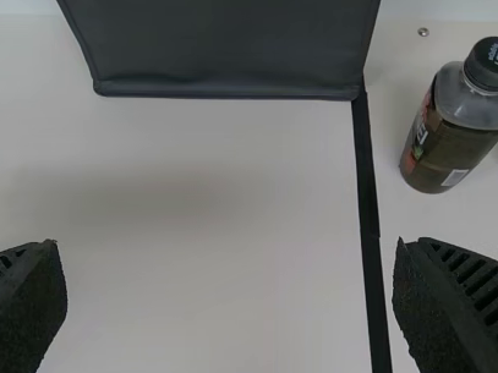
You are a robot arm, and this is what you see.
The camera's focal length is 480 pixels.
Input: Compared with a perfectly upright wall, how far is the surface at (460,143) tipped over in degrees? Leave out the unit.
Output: 3
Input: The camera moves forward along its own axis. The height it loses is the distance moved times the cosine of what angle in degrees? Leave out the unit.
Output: 29
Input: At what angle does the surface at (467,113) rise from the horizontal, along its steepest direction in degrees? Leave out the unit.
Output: 53
